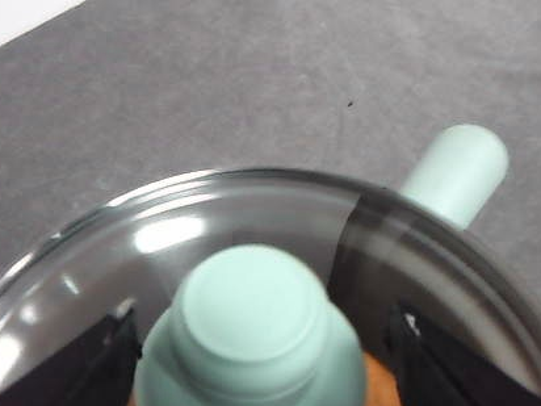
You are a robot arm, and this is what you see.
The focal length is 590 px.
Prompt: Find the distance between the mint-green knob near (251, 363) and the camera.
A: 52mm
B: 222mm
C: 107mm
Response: C

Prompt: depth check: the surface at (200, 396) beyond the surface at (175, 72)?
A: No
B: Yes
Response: A

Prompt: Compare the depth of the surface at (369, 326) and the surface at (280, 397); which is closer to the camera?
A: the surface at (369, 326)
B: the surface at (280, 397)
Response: B

